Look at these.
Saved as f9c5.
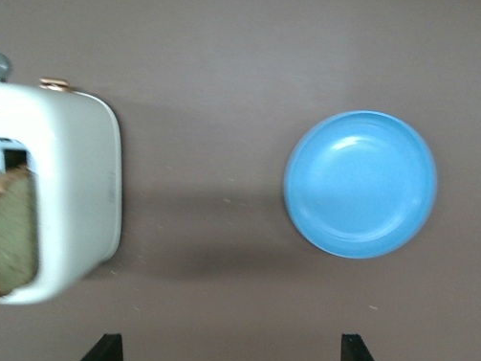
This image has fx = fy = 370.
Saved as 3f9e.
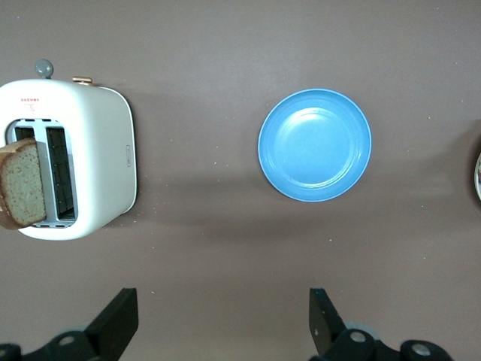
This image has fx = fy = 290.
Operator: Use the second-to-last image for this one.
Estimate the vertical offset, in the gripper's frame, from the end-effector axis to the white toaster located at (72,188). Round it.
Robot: 6 cm up.
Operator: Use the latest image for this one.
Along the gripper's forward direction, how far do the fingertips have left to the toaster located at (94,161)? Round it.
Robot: About 24 cm along the axis.
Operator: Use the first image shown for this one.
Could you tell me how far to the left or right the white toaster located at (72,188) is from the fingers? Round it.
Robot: My estimate is 18 cm to the left.
